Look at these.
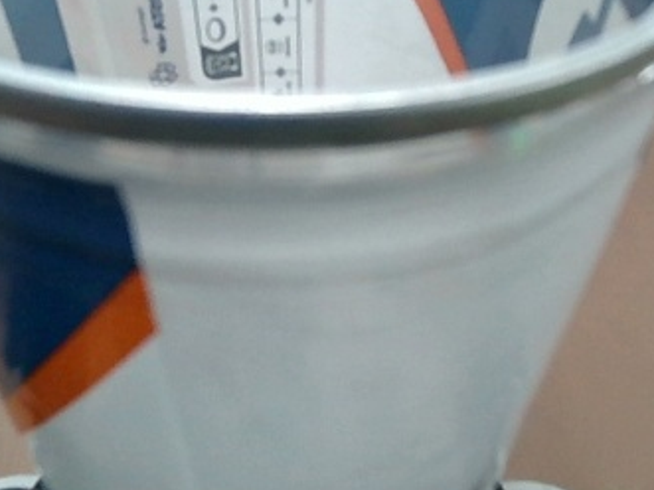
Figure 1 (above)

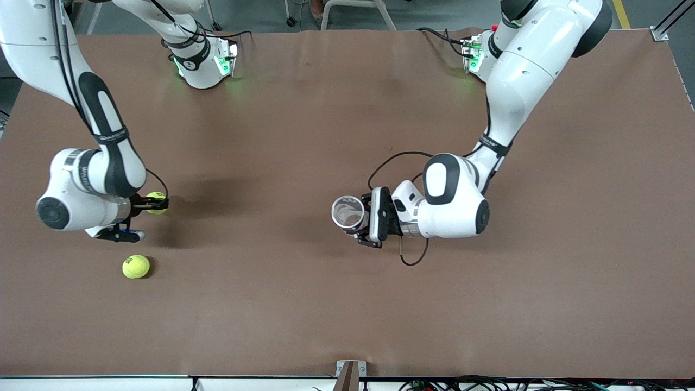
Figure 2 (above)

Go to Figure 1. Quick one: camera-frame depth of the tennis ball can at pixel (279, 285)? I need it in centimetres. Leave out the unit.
7.3
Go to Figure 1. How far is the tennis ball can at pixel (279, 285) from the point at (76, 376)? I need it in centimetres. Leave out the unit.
2.7
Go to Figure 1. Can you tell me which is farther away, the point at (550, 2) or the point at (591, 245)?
point at (591, 245)
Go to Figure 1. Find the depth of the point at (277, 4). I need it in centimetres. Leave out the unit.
14.3
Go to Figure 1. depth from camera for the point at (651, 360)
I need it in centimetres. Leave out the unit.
35.8
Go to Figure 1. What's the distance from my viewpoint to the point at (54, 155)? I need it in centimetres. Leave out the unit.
6.5
